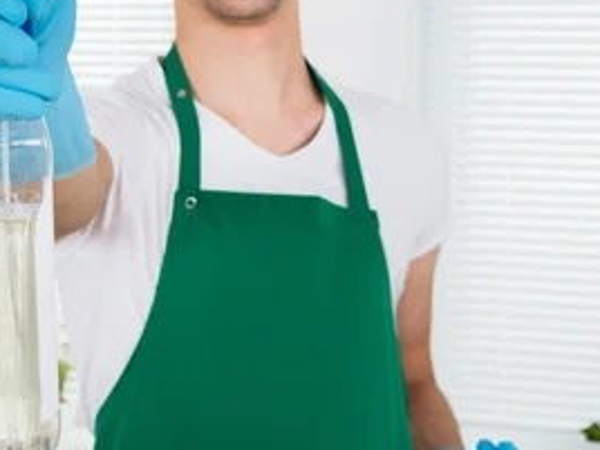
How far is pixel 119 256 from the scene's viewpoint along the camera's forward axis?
143cm

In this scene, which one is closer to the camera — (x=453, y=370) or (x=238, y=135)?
(x=238, y=135)

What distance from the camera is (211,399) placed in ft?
4.57

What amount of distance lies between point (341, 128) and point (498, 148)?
3.25ft

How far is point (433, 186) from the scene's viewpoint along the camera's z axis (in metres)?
1.66

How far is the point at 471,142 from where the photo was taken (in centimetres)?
249

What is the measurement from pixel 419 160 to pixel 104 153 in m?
0.46

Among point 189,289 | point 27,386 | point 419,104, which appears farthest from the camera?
point 419,104

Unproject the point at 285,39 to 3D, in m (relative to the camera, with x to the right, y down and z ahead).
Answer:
(-0.02, -0.24, 1.56)

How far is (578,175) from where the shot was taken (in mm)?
2469

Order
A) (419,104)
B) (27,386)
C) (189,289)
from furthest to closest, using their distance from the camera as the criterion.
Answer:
(419,104) > (189,289) > (27,386)

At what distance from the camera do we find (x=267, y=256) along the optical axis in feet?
4.60

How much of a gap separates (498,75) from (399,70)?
220 mm

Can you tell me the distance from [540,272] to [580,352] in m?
0.18

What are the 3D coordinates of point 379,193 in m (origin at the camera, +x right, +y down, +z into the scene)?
(0.10, -0.04, 1.60)

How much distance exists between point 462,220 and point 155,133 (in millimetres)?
1161

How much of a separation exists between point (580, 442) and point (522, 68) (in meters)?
0.76

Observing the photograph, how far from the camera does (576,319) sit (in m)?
2.49

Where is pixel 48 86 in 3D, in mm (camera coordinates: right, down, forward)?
(-188, -103, 899)

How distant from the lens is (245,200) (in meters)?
1.40

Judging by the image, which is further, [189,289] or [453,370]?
[453,370]

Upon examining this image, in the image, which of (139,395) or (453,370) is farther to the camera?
(453,370)

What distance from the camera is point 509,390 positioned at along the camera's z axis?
2.54 meters
